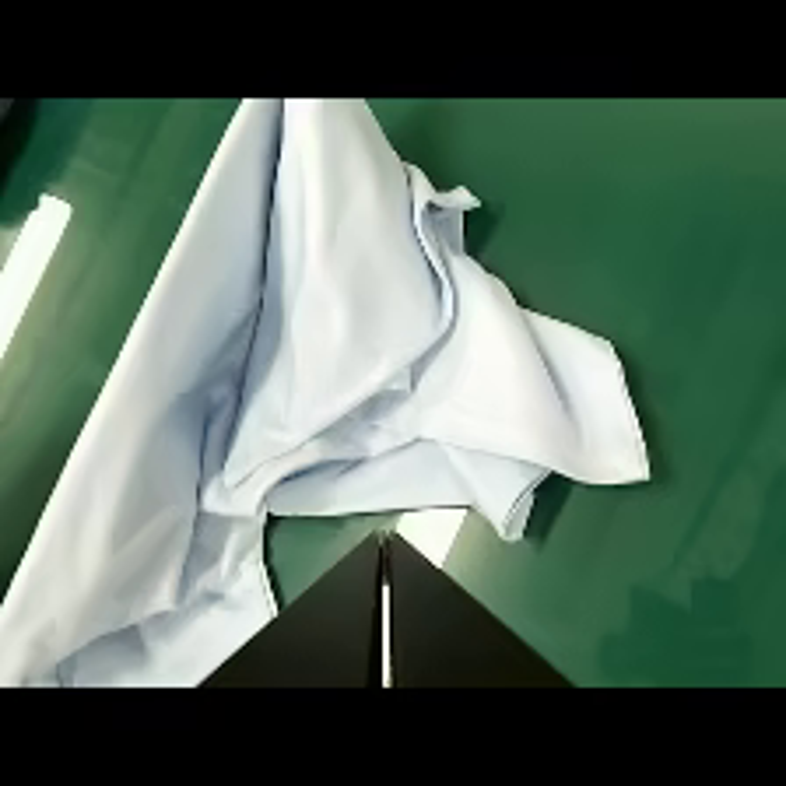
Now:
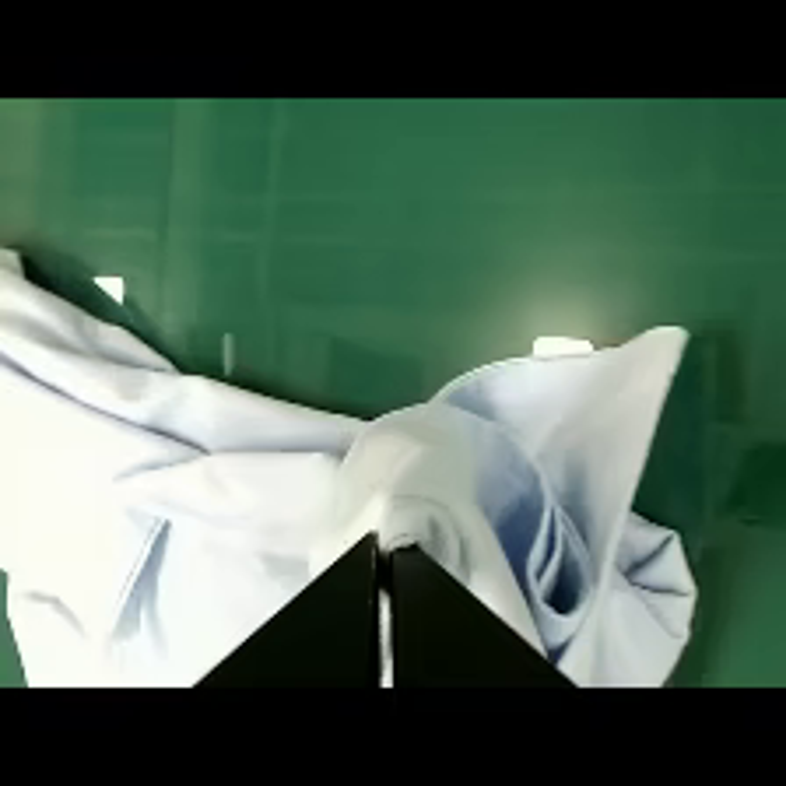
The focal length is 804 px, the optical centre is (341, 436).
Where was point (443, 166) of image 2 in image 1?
[646, 145]
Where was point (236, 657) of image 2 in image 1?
on the gripper
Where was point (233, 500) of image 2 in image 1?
[367, 350]
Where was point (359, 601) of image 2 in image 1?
on the gripper
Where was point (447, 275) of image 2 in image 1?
[620, 229]
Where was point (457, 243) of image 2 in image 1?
[638, 207]
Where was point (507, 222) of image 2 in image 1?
[686, 203]
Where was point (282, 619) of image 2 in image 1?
on the gripper
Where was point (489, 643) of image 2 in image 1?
on the gripper
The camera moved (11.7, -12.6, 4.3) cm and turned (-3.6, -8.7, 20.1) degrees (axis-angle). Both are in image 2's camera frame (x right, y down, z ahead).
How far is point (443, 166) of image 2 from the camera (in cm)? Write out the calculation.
Match in image 1: (646, 145)
Lens distortion: small
With the camera's turn undone = (646, 145) rotated by (3.6, 8.7, -20.1) degrees = (661, -52)
Disparity in x = 661 - 443 = 218 px
Pixels from centre = 661 - 341 = 320 px
Depth = (focal length * move right - pixels from centre * move ahead) / disparity = (804 * 11.7 - 320 * 4.3) / 218 = (9406.8 - 1376) / 218 = 8030.8 / 218 = 36.8 cm
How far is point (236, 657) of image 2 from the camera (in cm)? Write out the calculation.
Match in image 1: it moves with the camera, so can't triangulate
Estimated depth: about 11.0 cm
